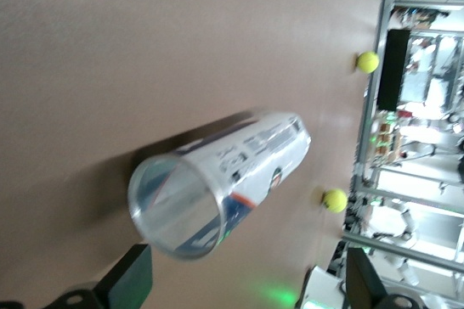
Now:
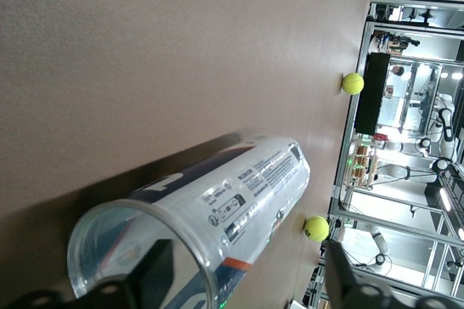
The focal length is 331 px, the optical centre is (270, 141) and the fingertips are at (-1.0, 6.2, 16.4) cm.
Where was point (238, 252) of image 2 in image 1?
[241, 191]
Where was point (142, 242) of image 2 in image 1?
[177, 190]
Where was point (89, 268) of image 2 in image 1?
[143, 200]
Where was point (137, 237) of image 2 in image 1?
[172, 187]
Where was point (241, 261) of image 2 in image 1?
[244, 198]
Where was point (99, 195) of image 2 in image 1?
[147, 154]
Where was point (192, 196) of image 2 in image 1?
[209, 152]
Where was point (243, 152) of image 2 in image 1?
[249, 124]
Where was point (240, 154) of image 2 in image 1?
[247, 126]
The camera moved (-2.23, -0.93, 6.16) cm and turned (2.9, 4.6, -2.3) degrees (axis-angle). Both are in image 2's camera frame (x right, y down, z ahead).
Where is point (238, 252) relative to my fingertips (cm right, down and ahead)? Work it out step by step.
Same point in image 1: (241, 191)
Lens distortion: small
Without the rotation = (241, 191) rotated by (-2.9, -4.6, 2.3) degrees = (211, 207)
Parallax in y = 207 - 252 = -45 px
Pixels from centre = 207 - 141 = 66 px
Depth = (focal length * move down - pixels from centre * move ahead) / parallax = (331 * (-0.93) - 66 * 6.16) / (-45) = (-307.83 - 406.56) / (-45) = -714.39 / (-45) = 15.9 cm
Right of the camera = (x - centre x) * depth / focal length = (238 - 270) * 15.9 / 331 = -1.5 cm
Down from the camera = (y - centre y) * depth / focal length = (252 - 141) * 15.9 / 331 = 5.3 cm
From the fingertips = (right, down, depth) - fingertips = (-1.5, 5.3, 15.9) - (-1.0, 6.2, 16.4) = (-0.5, -0.9, -0.5) cm
Between the fingers? yes
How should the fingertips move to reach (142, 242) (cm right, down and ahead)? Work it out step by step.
Same point in image 1: (177, 190)
Lens distortion: small
Without the rotation = (177, 190) rotated by (-2.9, -4.6, 2.3) degrees = (144, 204)
Parallax in y = 204 - 242 = -38 px
Pixels from centre = 204 - 141 = 63 px
Depth = (focal length * move down - pixels from centre * move ahead) / parallax = (331 * (-0.93) - 63 * 6.16) / (-38) = (-307.83 - 388.08) / (-38) = -695.91 / (-38) = 18.3 cm
Right of the camera = (x - centre x) * depth / focal length = (142 - 270) * 18.3 / 331 = -7.1 cm
Down from the camera = (y - centre y) * depth / focal length = (242 - 141) * 18.3 / 331 = 5.6 cm
From the fingertips = (right, down, depth) - fingertips = (-7.1, 5.6, 18.3) - (-1.0, 6.2, 16.4) = (-6.1, -0.6, 1.9) cm
Between the fingers? no
